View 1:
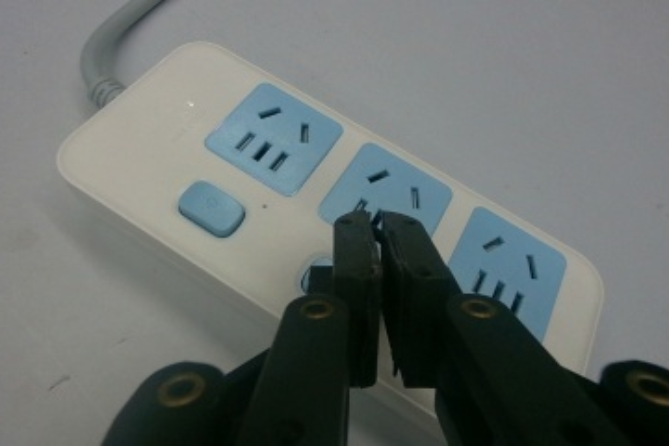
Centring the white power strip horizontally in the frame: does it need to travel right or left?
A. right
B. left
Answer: A
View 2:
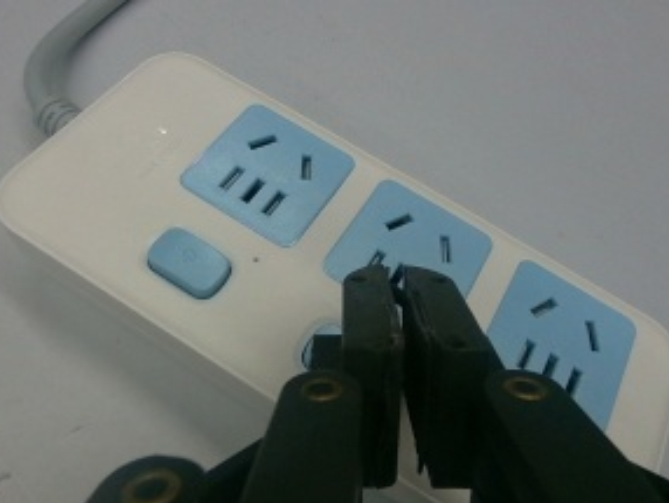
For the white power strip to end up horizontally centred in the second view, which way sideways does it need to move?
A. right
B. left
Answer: A
